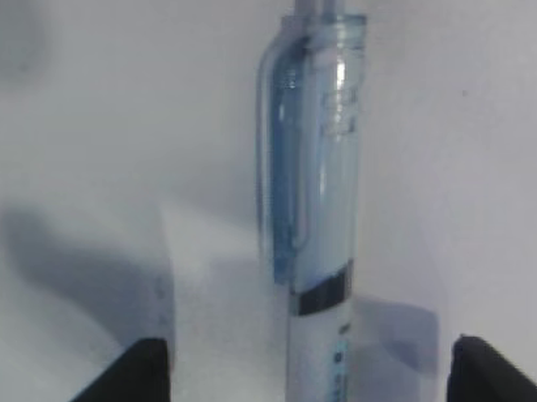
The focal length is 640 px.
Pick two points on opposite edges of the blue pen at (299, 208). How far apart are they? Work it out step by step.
True size ≈ 1.8 cm
Endpoints: (260, 206), (354, 211)
Apparent size = √((354 − 260)² + (211 − 206)²) = 94 px
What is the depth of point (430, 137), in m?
0.117
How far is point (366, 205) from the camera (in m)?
0.119
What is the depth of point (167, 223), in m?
0.119
